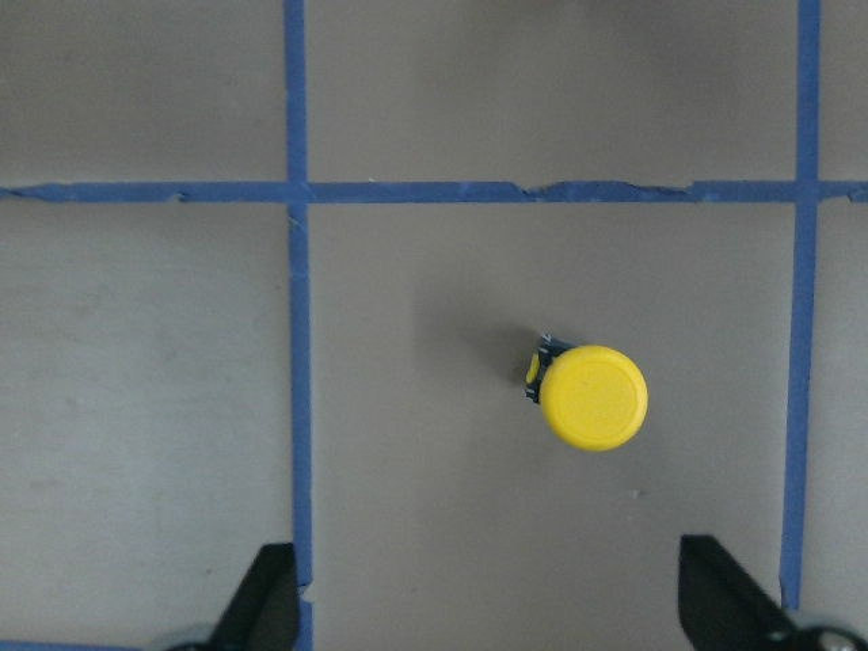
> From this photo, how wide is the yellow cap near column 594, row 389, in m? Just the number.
0.038
